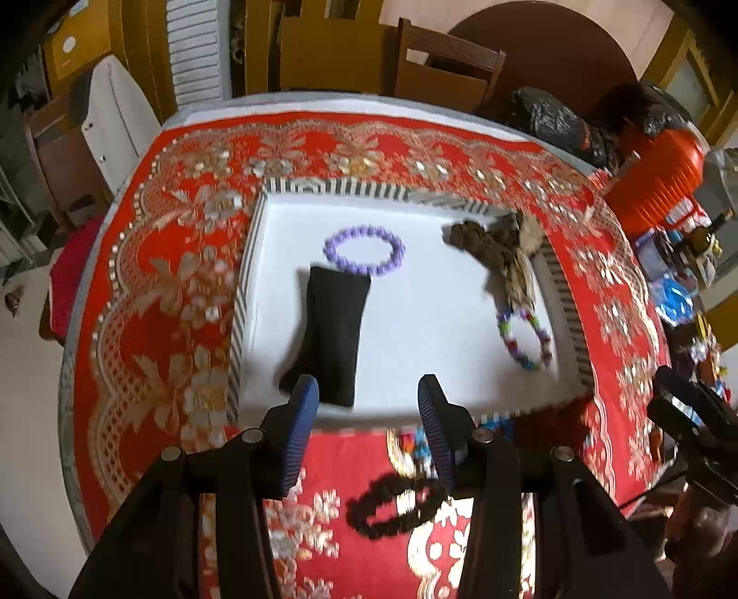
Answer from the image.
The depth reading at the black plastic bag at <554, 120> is 597 millimetres.
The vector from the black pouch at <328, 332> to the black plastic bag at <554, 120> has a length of 949 millimetres.
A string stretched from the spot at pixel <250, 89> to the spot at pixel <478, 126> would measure 787 millimetres.
